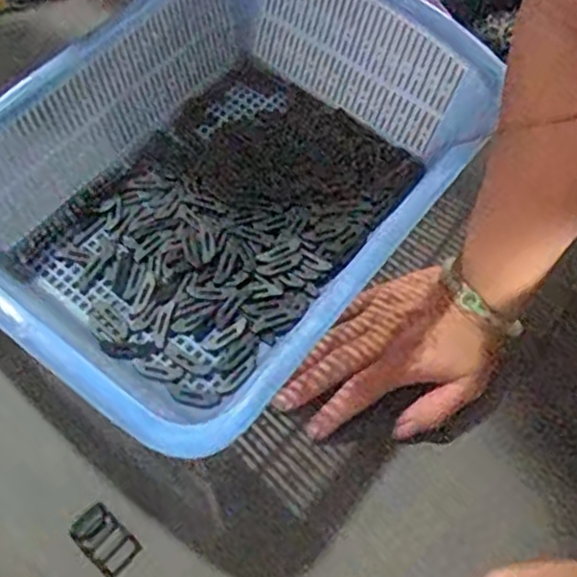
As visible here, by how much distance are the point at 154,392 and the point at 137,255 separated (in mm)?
106

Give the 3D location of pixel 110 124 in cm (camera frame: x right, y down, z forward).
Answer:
(-13.5, -12.5, 52.5)

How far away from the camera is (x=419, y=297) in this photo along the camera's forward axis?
482 millimetres

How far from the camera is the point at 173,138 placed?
1.843 feet

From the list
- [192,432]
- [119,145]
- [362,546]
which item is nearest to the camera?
[192,432]

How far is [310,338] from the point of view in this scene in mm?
387

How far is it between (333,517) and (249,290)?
157 mm

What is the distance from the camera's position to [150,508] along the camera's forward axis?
1.429 feet

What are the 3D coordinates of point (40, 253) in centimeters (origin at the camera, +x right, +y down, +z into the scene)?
(-18.0, -2.5, 50.6)

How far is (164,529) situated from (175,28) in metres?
0.358

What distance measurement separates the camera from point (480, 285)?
1.441ft

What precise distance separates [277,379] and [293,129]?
0.266m

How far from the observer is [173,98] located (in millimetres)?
559

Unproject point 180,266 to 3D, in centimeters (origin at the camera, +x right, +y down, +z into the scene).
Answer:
(-7.8, -1.6, 50.7)

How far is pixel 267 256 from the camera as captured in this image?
1.685 ft

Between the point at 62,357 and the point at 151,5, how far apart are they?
0.918 ft

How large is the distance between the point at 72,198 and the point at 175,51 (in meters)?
0.141

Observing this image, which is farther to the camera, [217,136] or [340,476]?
[217,136]

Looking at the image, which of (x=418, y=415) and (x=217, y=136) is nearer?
(x=418, y=415)

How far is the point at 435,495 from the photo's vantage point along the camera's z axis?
460mm

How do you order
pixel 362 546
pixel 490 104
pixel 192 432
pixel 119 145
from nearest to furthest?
1. pixel 192 432
2. pixel 362 546
3. pixel 490 104
4. pixel 119 145

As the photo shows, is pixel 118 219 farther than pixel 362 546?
Yes

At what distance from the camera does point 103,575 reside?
1.366 ft
